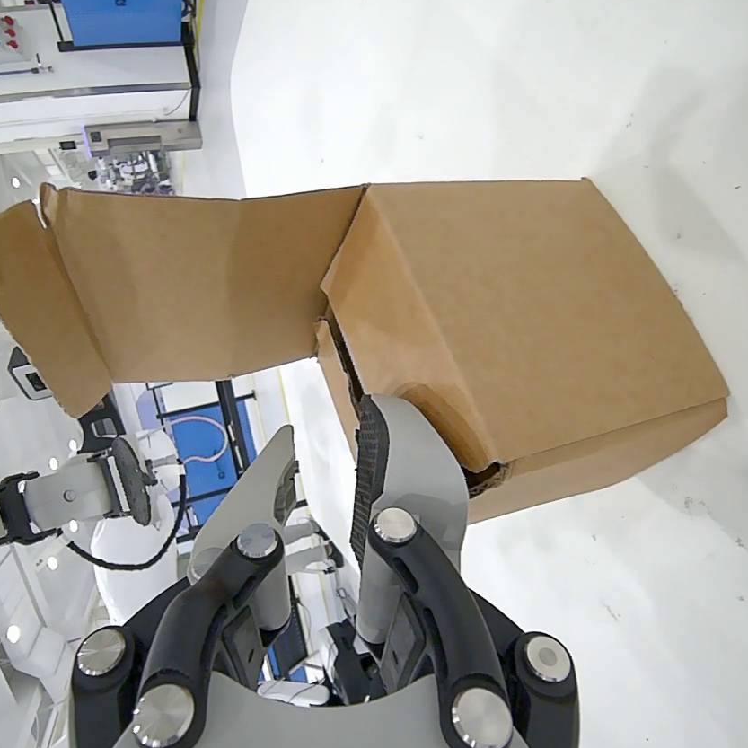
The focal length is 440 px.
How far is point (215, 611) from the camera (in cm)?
7.6
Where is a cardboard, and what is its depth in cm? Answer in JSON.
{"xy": [509, 306], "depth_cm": 10.3}
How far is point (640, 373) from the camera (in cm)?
10.6
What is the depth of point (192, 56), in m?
2.774
